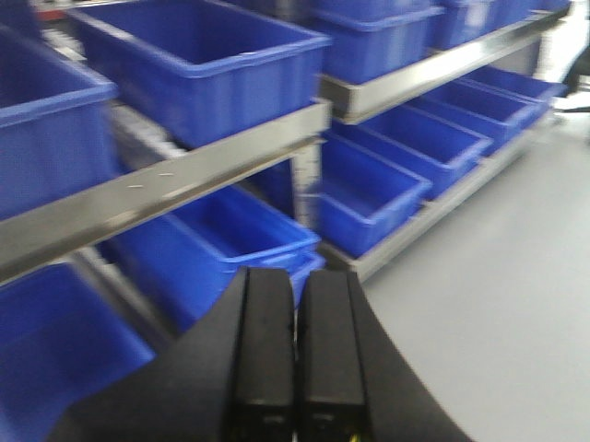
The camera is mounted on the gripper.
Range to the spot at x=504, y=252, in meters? Roughly 1.79 meters.
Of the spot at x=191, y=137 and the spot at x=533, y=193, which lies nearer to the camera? The spot at x=191, y=137.
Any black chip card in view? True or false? False.
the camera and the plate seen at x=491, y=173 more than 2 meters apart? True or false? No plate visible.
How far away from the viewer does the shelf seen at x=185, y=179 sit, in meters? Roughly 0.79 meters.
